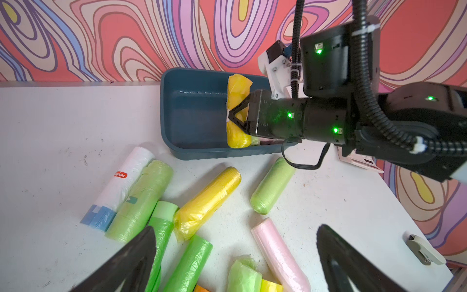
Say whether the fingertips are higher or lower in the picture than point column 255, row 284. Higher
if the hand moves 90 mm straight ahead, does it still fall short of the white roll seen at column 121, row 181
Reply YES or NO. YES
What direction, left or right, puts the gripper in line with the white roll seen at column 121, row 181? Left!
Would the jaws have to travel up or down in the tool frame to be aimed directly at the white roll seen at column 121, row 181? Down
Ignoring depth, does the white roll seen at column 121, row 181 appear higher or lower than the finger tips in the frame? Higher
